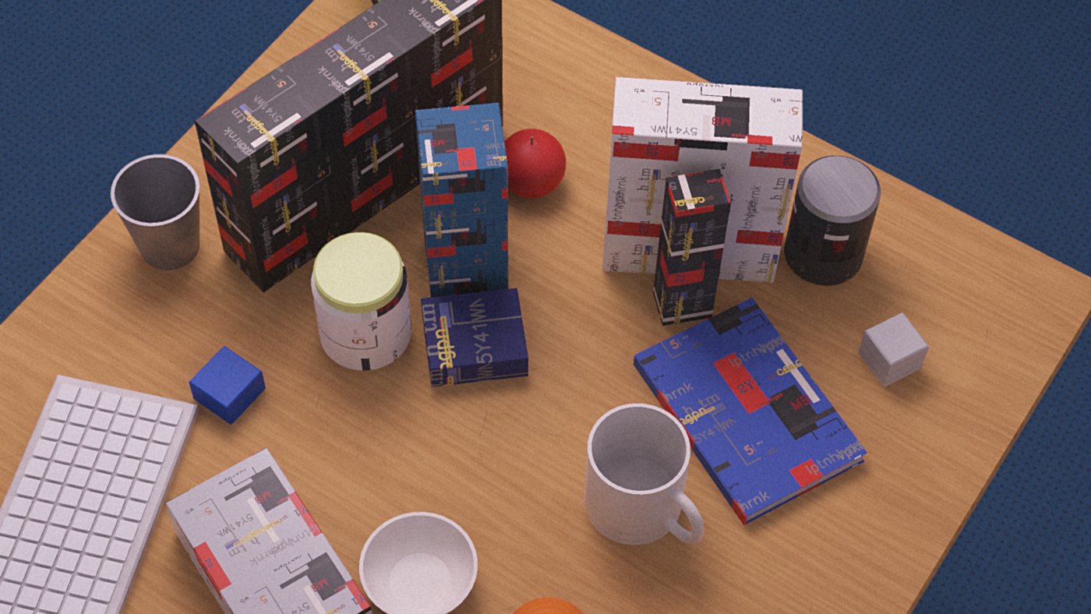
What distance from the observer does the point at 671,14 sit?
9.659 feet

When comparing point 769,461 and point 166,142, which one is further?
point 166,142

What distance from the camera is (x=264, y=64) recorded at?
6.267 feet

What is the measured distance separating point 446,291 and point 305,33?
35.0cm

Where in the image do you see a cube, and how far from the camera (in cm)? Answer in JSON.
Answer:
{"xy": [893, 349], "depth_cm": 169.6}

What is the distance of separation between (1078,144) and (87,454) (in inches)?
66.82

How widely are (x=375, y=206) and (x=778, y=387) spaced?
415 millimetres

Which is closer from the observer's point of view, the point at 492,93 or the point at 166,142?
the point at 492,93

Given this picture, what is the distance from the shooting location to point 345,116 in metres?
1.67

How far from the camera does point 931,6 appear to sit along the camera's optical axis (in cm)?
296.0

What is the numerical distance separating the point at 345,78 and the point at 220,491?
1.203ft

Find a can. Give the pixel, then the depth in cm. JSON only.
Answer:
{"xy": [831, 220], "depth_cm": 168.9}

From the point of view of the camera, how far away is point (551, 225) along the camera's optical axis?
1811 mm

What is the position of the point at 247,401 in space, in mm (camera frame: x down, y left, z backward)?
(83, 263, -1693)

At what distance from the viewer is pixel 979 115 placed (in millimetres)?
2848

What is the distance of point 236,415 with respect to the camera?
5.543 ft

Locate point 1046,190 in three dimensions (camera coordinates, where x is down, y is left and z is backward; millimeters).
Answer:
(-168, -723, -2776)

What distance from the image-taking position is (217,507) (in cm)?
158.4

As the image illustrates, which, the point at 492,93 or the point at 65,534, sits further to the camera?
the point at 492,93
